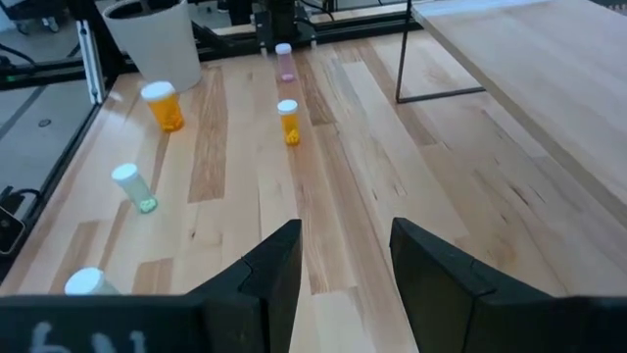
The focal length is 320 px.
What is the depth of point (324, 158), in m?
0.433
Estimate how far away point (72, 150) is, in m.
0.485
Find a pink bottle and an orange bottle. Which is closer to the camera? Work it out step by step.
Pink bottle: at (284, 48), depth ≈ 54.8 cm
Orange bottle: at (160, 96), depth ≈ 45.9 cm
Comparison: 45.9 < 54.8
Closer to the camera: orange bottle
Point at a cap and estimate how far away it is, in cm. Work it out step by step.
Position in the image: (85, 282)
Opposite edges: (68, 280), (104, 280)
Span in the image = 104 − 68 = 36 px
Physical span ≈ 2.8 cm
Distance from the camera = focal length × physical span ÷ span in the image = 320 × 2.8 ÷ 36 = 24.9 cm
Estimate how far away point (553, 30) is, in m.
0.330
